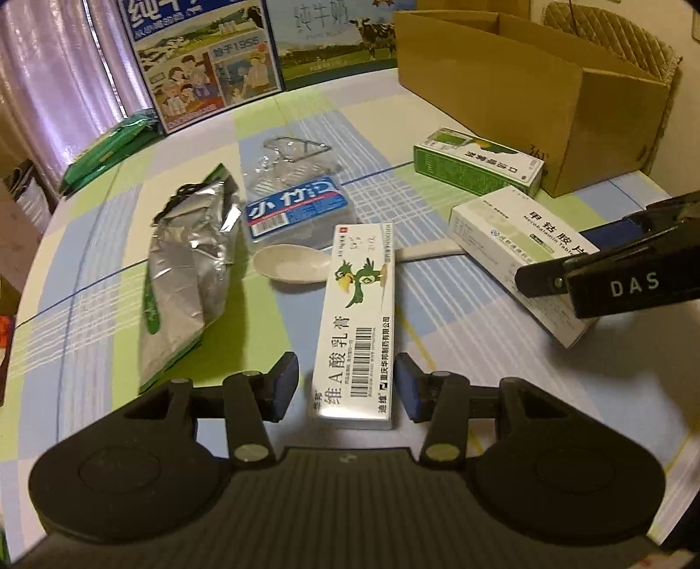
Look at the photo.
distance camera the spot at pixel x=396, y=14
The spot at pixel x=396, y=14 is at a depth of 13.7 in.
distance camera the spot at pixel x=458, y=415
The spot at pixel x=458, y=415 is at a depth of 3.0 in.
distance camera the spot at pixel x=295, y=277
The spot at pixel x=295, y=277 is at a depth of 8.6 in.
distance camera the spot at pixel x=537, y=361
The spot at pixel x=537, y=361 is at a depth of 6.5 in.
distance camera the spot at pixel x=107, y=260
The spot at pixel x=107, y=260 is at a depth of 10.9 in.
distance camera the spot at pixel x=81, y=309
The spot at pixel x=81, y=309 is at a depth of 9.4 in.
